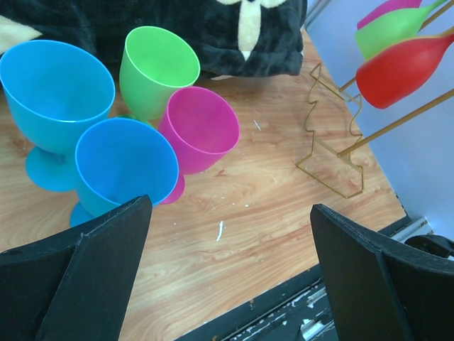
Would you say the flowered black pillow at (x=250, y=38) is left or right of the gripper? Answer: right
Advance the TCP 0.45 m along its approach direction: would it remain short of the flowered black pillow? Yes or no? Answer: no
